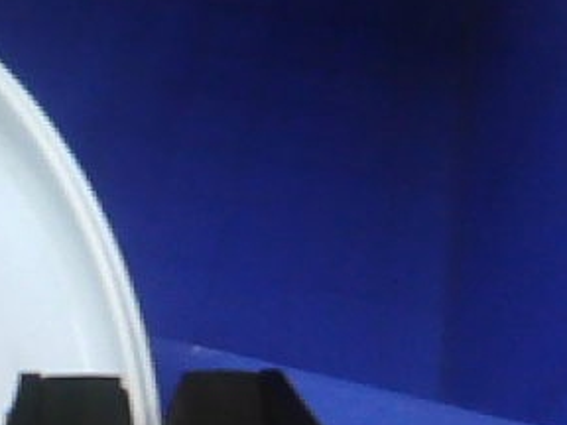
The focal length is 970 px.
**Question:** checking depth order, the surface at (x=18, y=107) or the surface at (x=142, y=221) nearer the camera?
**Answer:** The surface at (x=18, y=107) is closer to the camera.

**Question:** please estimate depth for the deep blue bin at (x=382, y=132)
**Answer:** 465mm from the camera.

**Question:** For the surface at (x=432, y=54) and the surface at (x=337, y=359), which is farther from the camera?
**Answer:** My answer is the surface at (x=432, y=54).

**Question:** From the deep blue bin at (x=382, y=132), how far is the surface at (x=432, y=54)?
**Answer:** Somewhere around 61mm.

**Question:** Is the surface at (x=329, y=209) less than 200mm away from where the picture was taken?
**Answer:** Nope.

